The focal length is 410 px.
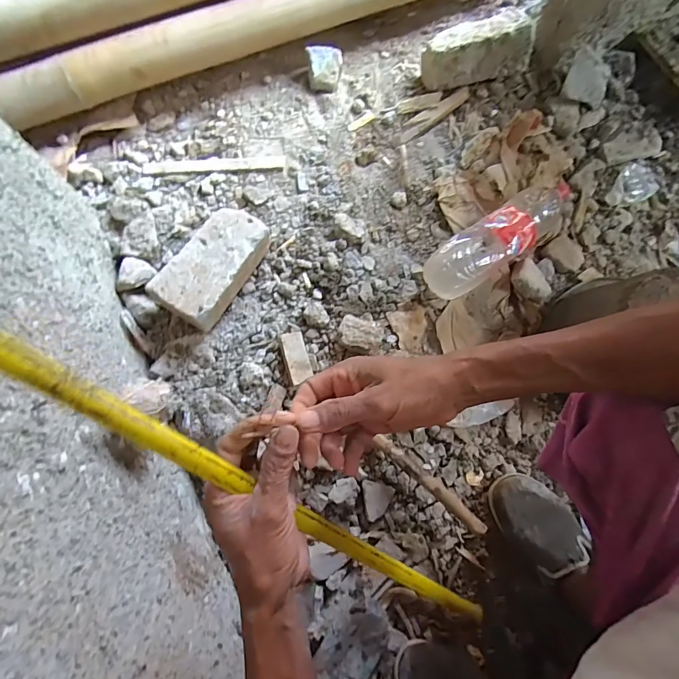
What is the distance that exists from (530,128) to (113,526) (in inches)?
36.75

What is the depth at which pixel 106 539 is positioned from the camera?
403mm

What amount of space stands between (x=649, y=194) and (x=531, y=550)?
72.0 cm

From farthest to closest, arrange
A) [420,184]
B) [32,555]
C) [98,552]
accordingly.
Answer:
[420,184] → [98,552] → [32,555]

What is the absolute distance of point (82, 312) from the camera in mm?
552

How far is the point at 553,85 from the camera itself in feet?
2.753

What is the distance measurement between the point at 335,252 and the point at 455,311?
24.1 centimetres

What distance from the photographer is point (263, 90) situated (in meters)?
0.870

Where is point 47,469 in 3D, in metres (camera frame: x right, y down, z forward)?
(-0.263, 0.117, 0.367)

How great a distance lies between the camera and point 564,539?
583 millimetres

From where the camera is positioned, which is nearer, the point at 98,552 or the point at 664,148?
the point at 98,552

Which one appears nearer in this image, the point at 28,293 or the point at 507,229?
the point at 28,293

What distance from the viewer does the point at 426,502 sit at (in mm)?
659

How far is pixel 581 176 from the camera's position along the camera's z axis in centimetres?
80.9

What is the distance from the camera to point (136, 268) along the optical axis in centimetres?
70.1

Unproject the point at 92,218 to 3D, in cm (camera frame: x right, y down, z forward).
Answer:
(-45.0, -22.1, 74.2)

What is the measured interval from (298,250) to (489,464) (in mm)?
497

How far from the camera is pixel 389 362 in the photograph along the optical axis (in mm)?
317

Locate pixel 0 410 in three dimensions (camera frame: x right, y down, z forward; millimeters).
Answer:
(-287, 60, 344)

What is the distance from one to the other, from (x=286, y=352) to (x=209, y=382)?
0.135 meters

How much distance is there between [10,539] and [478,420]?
606 mm

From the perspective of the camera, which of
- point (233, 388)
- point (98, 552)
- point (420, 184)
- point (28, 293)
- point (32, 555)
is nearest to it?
point (32, 555)

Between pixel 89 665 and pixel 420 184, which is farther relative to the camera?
pixel 420 184
